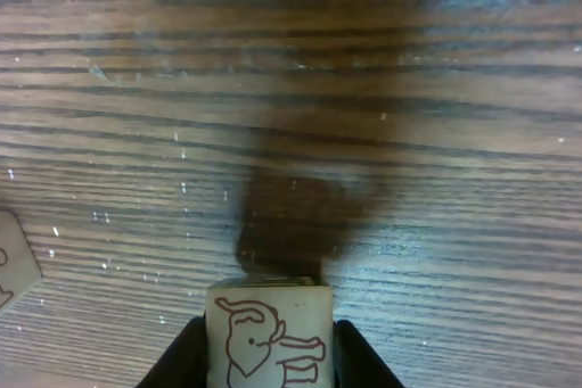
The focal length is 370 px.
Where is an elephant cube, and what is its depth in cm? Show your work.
Location: (269, 348)
Edges: (208, 343), (333, 343)
Size in pixels = 333 - 208 = 125 px
Real size ~ 2.8 cm
Depth = focal length * real size / size in pixels = 370 * 2.8 / 125 = 8.3 cm
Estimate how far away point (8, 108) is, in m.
0.106
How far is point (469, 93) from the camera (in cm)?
8.4
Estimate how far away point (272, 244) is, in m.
0.112
